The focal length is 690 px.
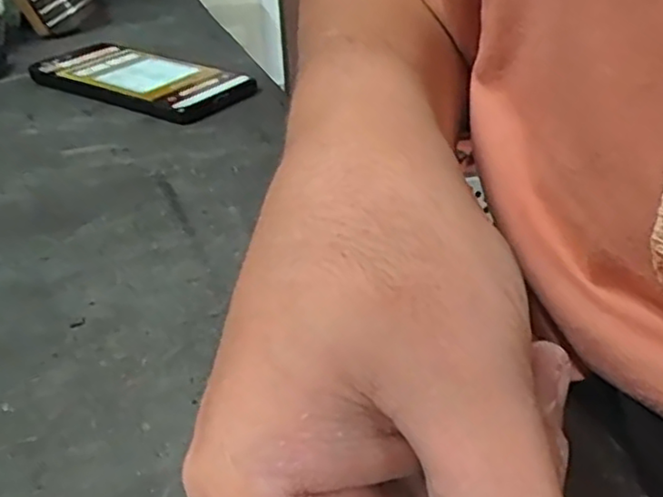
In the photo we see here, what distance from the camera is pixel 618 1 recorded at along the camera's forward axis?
0.186 meters

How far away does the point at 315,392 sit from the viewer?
13.0cm

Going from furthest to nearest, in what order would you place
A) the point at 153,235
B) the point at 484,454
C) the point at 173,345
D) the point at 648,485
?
the point at 153,235 > the point at 173,345 > the point at 648,485 > the point at 484,454

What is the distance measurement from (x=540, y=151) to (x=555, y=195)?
0.016 metres

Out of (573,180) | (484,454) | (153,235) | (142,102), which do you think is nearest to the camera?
(484,454)

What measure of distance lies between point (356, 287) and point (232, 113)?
0.337 meters

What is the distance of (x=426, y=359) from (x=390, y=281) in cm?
1.7

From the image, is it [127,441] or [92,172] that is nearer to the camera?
[127,441]

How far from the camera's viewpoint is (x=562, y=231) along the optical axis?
0.763ft

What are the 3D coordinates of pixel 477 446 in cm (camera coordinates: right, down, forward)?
(2.6, 3.6, 12.3)

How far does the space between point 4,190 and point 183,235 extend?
12.0 cm

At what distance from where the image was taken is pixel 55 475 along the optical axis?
20.3 cm

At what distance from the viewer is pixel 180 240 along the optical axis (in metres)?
0.318

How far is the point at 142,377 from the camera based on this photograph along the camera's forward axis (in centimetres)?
23.8

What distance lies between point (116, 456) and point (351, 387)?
4.37 inches

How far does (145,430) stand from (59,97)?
0.344 meters

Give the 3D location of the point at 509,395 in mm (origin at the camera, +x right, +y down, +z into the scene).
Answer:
(33, 27, 127)

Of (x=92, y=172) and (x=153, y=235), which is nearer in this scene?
(x=153, y=235)

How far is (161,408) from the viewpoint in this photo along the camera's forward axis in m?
0.227

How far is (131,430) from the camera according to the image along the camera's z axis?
0.218 meters

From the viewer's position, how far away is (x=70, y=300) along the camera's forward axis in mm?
277

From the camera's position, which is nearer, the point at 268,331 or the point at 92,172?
the point at 268,331

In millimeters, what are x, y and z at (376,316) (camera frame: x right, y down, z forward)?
(9, 13, 133)
